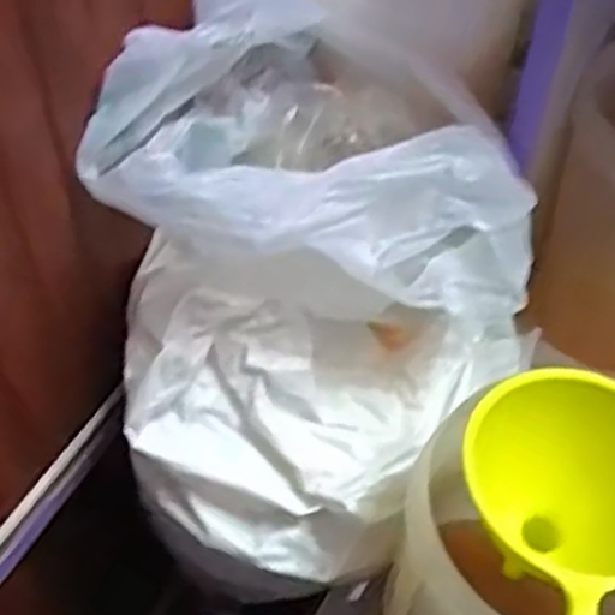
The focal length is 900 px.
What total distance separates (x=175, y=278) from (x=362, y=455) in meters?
0.16

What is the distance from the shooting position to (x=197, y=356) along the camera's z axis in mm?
545

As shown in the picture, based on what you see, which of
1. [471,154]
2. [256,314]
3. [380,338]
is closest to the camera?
[471,154]

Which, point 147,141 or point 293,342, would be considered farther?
point 293,342

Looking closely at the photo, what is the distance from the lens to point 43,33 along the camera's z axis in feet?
1.46

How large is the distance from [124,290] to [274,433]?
0.14m

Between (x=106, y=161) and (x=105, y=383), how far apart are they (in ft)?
0.57

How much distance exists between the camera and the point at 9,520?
0.58 metres

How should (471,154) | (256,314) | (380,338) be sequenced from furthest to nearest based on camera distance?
1. (380,338)
2. (256,314)
3. (471,154)

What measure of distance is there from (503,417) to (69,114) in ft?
0.98

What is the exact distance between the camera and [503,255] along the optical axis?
519 mm

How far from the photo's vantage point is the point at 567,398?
0.53 metres

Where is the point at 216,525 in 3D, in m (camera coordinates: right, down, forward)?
(-0.057, 0.138, 0.564)

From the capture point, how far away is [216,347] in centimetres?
56.3

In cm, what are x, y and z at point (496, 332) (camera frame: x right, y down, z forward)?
(13.6, 1.8, 64.7)

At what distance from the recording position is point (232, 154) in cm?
54.7

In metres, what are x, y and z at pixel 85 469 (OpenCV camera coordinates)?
(-0.153, 0.112, 0.621)

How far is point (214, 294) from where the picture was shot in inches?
21.48

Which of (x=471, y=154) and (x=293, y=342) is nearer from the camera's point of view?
(x=471, y=154)

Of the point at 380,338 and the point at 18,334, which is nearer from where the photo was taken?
the point at 18,334

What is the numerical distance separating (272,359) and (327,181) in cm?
13.1

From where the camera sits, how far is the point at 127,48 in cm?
49.3

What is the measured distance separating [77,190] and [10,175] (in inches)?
2.28
